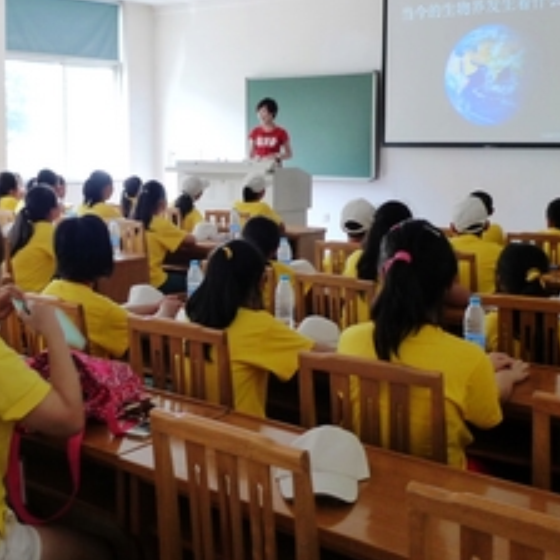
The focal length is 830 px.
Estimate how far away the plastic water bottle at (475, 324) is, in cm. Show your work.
Edges: (475, 294), (475, 344)
Actual size ≈ 18.6 cm
Size in pixels = 344 − 294 = 50 px
Distance = focal length × actual size ÷ size in pixels = 830 × 18.6 ÷ 50 = 308.8 cm
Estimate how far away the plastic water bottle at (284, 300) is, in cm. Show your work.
Edges: (286, 273), (286, 324)
Actual size ≈ 23.2 cm
Size in pixels = 324 − 273 = 51 px
Distance = focal length × actual size ÷ size in pixels = 830 × 23.2 ÷ 51 = 377.6 cm
